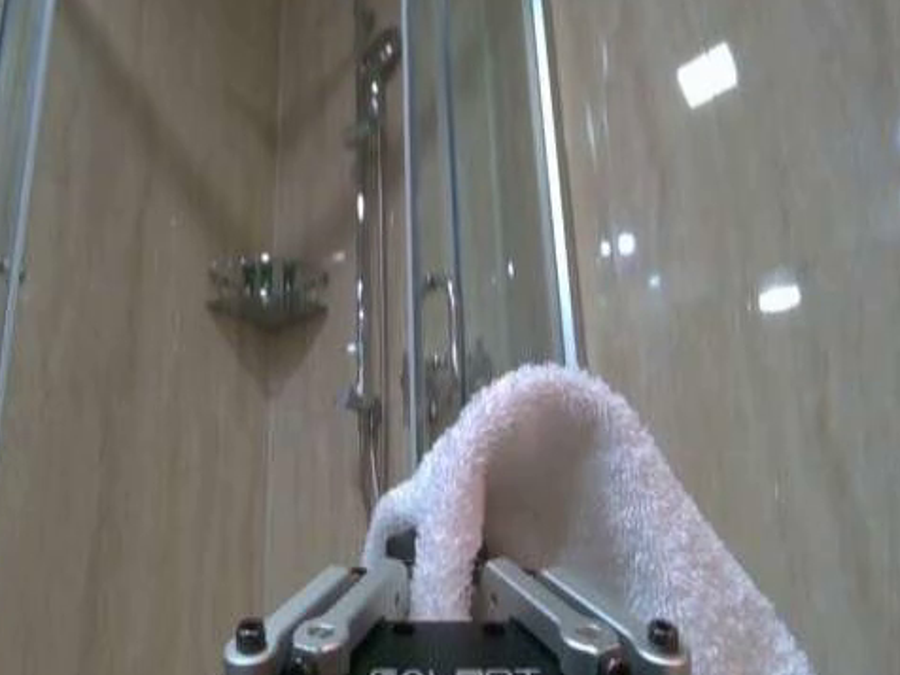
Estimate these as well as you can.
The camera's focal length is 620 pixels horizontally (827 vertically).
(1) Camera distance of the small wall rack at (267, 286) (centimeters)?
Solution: Somewhere near 160 cm.
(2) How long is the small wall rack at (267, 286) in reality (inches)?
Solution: It's about 11 in long.
